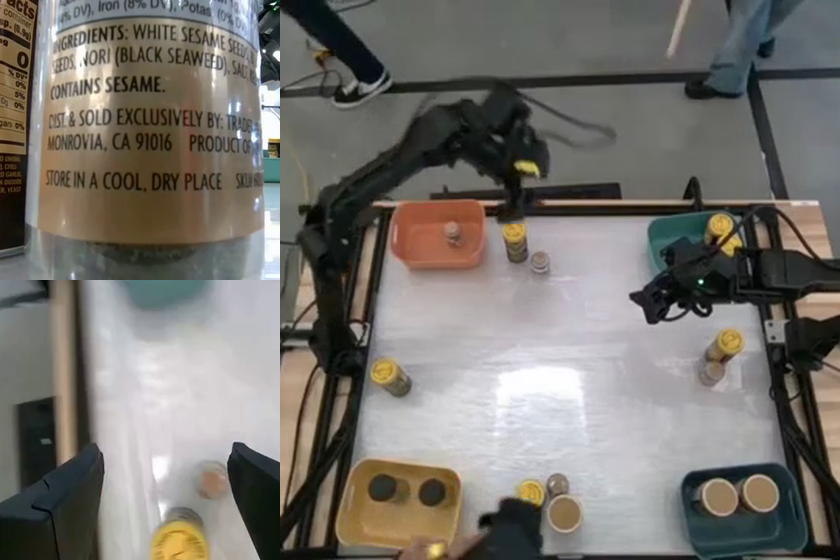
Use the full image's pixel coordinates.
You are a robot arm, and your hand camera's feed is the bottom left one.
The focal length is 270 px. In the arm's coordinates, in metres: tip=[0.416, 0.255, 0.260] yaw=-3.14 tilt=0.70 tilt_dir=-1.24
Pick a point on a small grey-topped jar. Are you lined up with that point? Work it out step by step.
Small grey-topped jar: pixel (212, 480)
Going straight down, the gripper lands at: (198, 482)
Gap right in the picture ≈ 0.015 m
Gap up in the picture ≈ 0.002 m
Picture right, in the arm's axes = (cos(yaw), sin(yaw)) = (cos(-3.14), sin(-3.14)) = (-1.000, -0.002)
Picture up, in the arm's axes = (-sin(yaw), cos(yaw)) = (0.002, -1.000)
Move = gap right × picture right + gap up × picture up = 0.015 × (-1.000, -0.002) + 0.002 × (0.002, -1.000) = (-0.015, -0.002) m
Goal = tip + move = (0.416, 0.255) + (-0.015, -0.002) = (0.401, 0.253) m
Distance to move = √((-0.015)² + (-0.002)²) = 0.015 m
Lined up (within 0.02 m)? 0.015 < 0.02, so yes
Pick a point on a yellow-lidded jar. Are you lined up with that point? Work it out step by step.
Yellow-lidded jar: pixel (177, 538)
Going straight down, the gripper lands at: (198, 482)
Gap right in the picture ≈ -0.015 m
Gap up in the picture ≈ -0.047 m
Picture right, in the arm's axes = (cos(yaw), sin(yaw)) = (cos(-3.14), sin(-3.14)) = (-1.000, -0.002)
Picture up, in the arm's axes = (-sin(yaw), cos(yaw)) = (0.002, -1.000)
Move = gap right × picture right + gap up × picture up = -0.015 × (-1.000, -0.002) + (-0.047) × (0.002, -1.000) = (0.015, 0.047) m
Goal = tip + move = (0.416, 0.255) + (0.015, 0.047) = (0.431, 0.302) m
Distance to move = √(0.015² + 0.047²) = 0.049 m
Lined up (within 0.02 m)? 0.049 ≥ 0.02, so no
